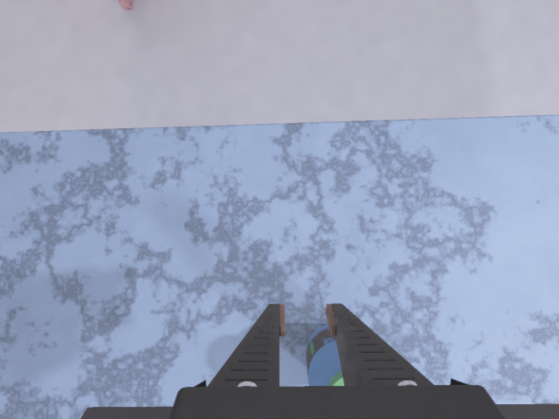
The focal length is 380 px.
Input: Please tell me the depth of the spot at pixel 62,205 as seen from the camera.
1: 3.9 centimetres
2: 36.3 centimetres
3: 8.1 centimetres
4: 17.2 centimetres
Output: 2
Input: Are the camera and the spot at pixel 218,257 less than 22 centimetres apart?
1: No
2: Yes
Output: 1
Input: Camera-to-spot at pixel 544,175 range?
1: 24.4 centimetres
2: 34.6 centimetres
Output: 2
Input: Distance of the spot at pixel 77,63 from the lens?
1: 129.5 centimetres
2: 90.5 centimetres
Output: 1
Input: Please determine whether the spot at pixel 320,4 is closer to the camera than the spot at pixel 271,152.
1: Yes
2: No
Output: 2
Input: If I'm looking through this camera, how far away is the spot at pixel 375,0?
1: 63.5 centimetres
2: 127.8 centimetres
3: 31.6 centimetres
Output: 2
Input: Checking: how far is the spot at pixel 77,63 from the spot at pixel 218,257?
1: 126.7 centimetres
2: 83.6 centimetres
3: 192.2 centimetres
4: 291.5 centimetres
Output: 1
